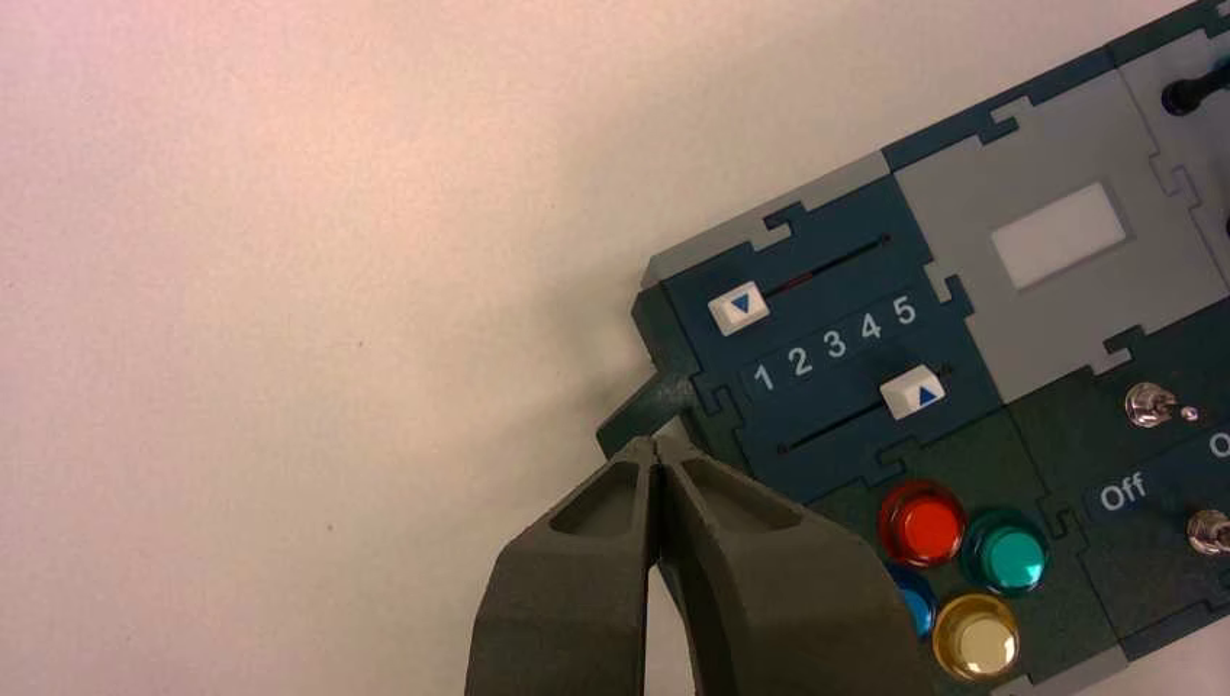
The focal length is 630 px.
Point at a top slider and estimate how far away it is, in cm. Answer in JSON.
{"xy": [739, 309], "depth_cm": 22.3}
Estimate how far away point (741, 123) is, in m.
0.327
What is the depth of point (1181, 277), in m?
0.240
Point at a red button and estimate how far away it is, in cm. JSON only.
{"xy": [923, 522], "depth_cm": 22.7}
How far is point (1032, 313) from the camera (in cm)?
24.0
